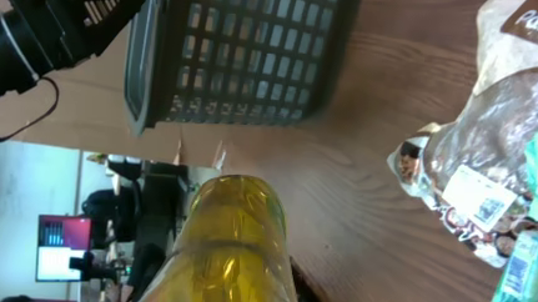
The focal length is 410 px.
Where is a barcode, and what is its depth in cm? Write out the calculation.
Location: (517, 266)
Opposite edges: (512, 294), (519, 258)
Span in the image = sqrt((519 - 512)^2 + (294 - 258)^2) = 37 px
Actual span: about 2.7 cm
Depth = focal length * actual span / span in the image = 410 * 2.7 / 37 = 29.9 cm
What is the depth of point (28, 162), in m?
4.073
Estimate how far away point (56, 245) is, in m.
3.228
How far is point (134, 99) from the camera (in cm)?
67.7
